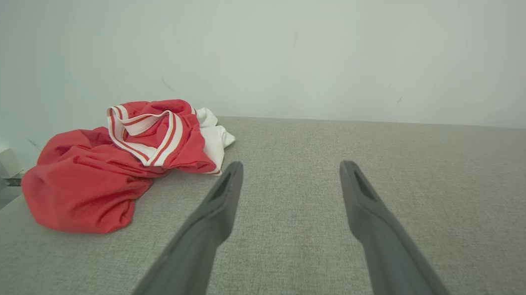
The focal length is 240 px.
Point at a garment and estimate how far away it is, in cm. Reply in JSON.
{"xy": [100, 162], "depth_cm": 23.2}
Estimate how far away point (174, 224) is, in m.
0.23
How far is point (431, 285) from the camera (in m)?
0.06
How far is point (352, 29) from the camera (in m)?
0.53
